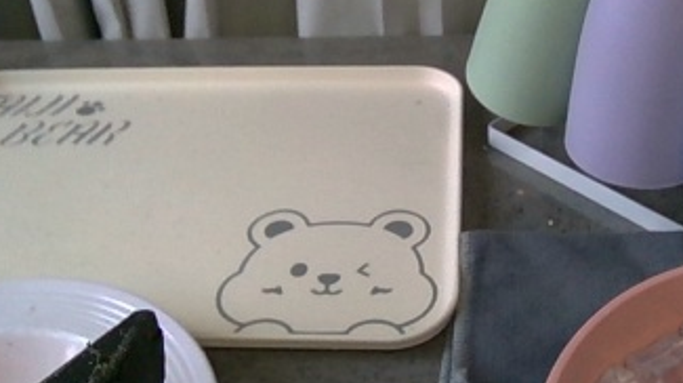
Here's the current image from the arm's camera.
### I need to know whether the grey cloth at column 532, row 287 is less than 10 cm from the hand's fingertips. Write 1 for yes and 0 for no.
0

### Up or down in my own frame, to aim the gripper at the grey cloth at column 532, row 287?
down

